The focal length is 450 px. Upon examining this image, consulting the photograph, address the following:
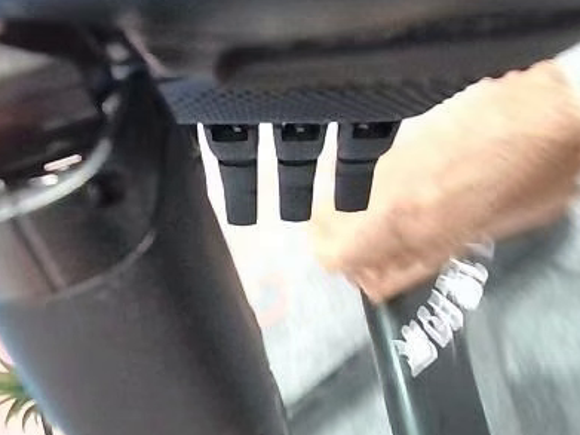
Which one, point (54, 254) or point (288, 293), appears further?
point (288, 293)

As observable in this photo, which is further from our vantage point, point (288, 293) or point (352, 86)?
point (288, 293)

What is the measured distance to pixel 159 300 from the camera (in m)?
0.06

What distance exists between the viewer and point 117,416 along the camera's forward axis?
6.9 centimetres

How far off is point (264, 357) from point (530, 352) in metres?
0.23

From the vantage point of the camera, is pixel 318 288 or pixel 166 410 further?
pixel 318 288

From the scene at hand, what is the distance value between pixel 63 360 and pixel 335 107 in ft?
0.19

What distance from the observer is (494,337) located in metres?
0.27

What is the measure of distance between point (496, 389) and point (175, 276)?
0.26m

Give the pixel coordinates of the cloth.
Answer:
[459, 180]

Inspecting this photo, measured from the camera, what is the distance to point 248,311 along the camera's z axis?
82 mm

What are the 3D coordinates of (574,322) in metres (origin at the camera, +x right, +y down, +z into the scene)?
(0.152, 0.057, 0.250)

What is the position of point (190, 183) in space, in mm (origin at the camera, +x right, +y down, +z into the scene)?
(-14, -5, 63)

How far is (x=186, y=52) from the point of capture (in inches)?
2.11

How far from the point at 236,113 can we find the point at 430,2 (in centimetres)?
3.8

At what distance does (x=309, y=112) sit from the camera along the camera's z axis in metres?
0.08

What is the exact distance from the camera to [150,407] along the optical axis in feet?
0.23

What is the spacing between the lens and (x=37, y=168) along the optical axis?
5.2 centimetres
